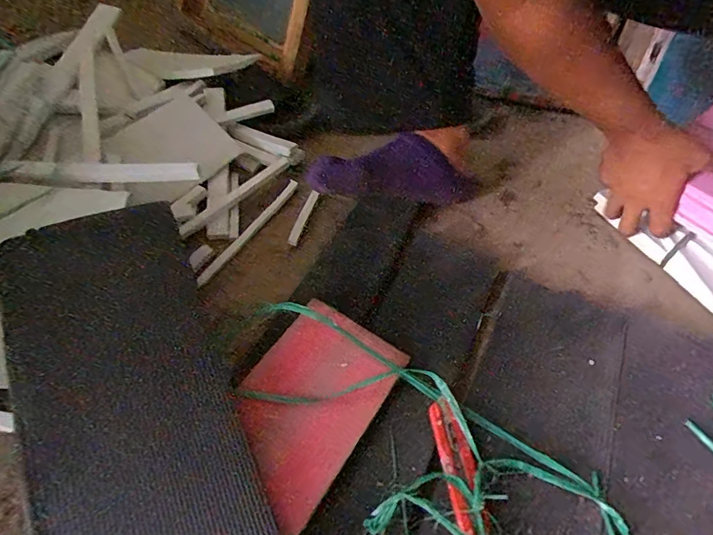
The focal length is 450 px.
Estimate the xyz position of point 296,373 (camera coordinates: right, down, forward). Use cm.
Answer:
(-6.1, 10.9, 45.5)

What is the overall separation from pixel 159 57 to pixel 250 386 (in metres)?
0.541

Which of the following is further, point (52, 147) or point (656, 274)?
point (656, 274)

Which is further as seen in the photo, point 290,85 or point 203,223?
point 290,85

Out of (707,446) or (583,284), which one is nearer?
(707,446)

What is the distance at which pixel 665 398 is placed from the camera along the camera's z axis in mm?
496

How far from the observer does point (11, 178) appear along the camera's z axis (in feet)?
1.496

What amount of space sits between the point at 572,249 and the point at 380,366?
342 mm

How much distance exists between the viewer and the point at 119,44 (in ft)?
1.857

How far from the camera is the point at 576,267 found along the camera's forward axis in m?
0.604

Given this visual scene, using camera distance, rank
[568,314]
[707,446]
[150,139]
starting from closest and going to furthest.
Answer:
[707,446] < [568,314] < [150,139]

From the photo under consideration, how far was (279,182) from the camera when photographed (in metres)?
0.628

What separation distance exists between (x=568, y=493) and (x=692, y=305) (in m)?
0.313

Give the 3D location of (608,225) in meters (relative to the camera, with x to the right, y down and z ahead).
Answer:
(0.348, -0.058, 0.616)

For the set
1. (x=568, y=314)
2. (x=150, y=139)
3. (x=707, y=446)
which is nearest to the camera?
(x=707, y=446)

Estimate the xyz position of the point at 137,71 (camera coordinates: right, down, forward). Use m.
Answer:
(-0.306, -0.273, 0.622)

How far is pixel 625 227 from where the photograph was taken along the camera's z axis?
0.578 metres

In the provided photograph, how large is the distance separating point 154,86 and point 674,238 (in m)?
0.759

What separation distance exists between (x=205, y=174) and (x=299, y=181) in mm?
127

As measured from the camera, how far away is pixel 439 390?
1.470 feet

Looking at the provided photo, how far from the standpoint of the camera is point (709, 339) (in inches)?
20.70

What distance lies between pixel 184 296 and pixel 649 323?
566 mm

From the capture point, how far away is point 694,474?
17.12 inches
